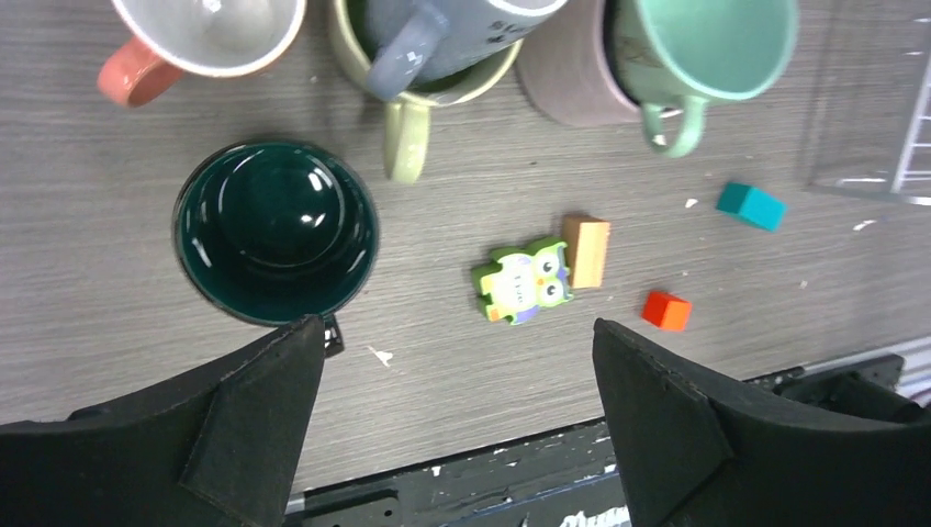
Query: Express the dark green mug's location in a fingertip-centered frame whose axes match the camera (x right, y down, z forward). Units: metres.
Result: (-0.112, -0.047, 0.137)
